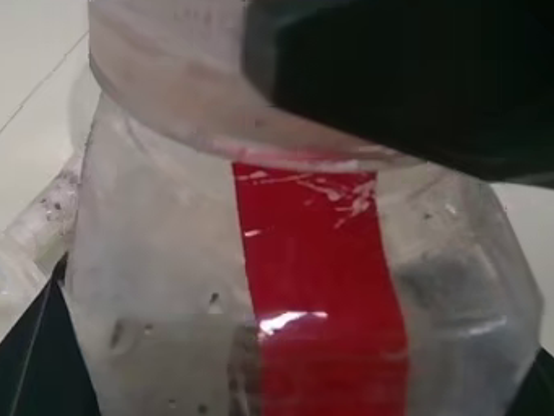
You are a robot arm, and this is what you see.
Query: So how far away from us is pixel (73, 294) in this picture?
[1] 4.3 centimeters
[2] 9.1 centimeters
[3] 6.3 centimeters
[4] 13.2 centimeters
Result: 3
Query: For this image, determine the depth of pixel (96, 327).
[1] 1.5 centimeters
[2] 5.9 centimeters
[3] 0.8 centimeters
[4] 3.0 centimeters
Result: 2
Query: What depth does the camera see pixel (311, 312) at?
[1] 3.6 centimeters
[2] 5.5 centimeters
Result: 2
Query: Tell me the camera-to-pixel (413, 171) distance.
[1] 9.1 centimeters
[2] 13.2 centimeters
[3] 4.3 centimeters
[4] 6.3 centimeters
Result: 4
